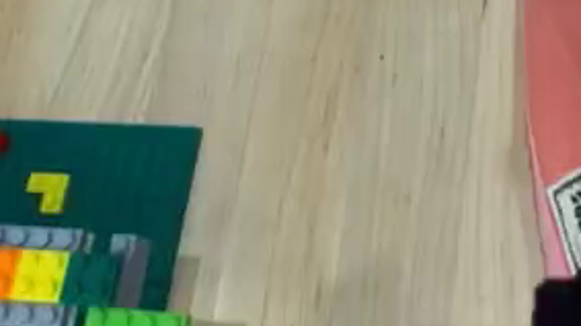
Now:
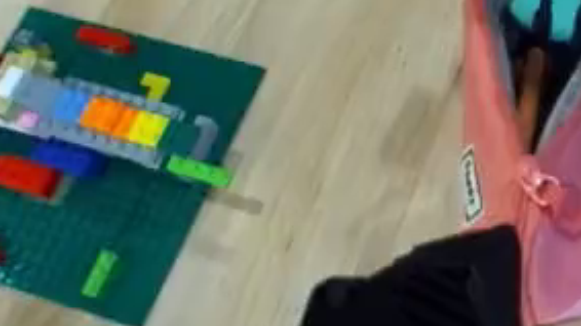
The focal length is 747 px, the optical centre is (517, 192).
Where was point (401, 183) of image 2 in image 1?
[434, 254]
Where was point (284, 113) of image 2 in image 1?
[242, 187]
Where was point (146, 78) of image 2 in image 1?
[34, 181]
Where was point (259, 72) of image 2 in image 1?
[194, 135]
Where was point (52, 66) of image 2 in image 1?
out of view
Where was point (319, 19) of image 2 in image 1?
[257, 40]
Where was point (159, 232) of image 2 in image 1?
out of view
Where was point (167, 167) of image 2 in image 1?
out of view
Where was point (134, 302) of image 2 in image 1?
out of view
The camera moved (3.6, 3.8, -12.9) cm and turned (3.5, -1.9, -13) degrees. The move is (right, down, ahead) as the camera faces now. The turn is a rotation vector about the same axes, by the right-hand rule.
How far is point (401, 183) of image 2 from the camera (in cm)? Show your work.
Same point in image 1: (434, 254)
Lens distortion: small
Corrected for the turn = (434, 254) rotated by (-3.5, 1.9, 13) degrees = (441, 282)
Shift in y = 282 - 183 = 99 px
Pixels from centre = 282 - 192 = 90 px
Depth = (focal length × move down - pixels from centre × move ahead) / shift = (747 × 3.8 - 90 × (-12.9)) / 99 = (2838.6 - (-1161)) / 99 = 3999.6 / 99 = 40.4 cm
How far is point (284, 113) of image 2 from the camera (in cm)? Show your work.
Same point in image 1: (242, 187)
Lens distortion: small
Corrected for the turn = (242, 187) rotated by (-3.5, 1.9, 13) degrees = (273, 174)
Shift in y = 174 - 113 = 61 px
Pixels from centre = 174 - 192 = -18 px
Depth = (focal length × move down - pixels from centre × move ahead) / shift = (747 × 3.8 - (-18) × (-12.9)) / 61 = (2838.6 - 232.2) / 61 = 2606.4 / 61 = 42.7 cm
